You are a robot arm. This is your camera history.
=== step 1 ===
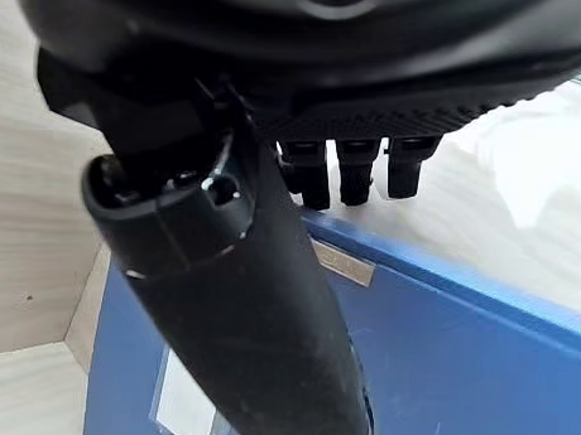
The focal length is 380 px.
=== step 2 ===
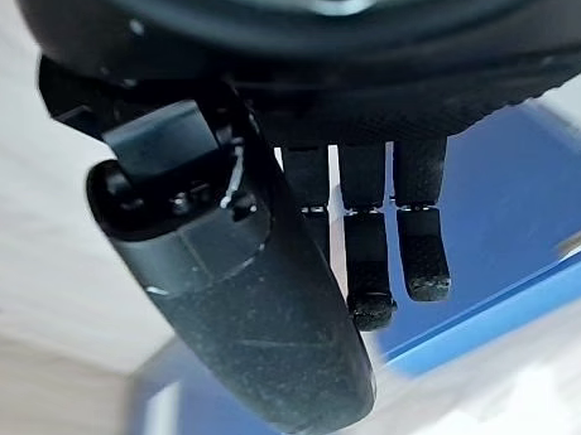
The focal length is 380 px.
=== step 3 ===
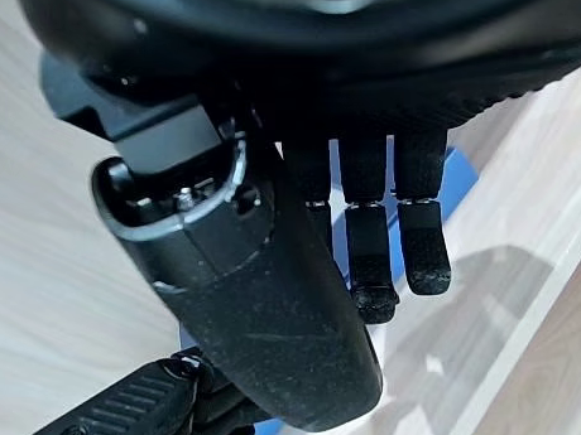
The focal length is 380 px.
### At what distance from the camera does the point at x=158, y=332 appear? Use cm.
Looks like 45.2 centimeters.

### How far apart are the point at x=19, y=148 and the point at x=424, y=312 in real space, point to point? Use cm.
Roughly 37.9 centimeters.

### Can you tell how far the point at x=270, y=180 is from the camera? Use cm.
Estimated at 6.4 centimeters.

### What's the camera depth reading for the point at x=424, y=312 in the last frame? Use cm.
I'd estimate 28.6 centimeters.

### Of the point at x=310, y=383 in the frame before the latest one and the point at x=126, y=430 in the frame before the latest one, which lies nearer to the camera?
It looks like the point at x=310, y=383 in the frame before the latest one is nearer.

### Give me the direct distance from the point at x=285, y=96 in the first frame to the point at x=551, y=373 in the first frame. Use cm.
Looks like 10.9 centimeters.

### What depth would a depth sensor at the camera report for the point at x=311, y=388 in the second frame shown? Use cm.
Looks like 7.7 centimeters.

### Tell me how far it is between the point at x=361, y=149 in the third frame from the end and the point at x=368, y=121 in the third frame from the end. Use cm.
Estimated: 6.3 centimeters.

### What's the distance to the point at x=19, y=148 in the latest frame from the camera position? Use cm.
The depth is 36.7 centimeters.

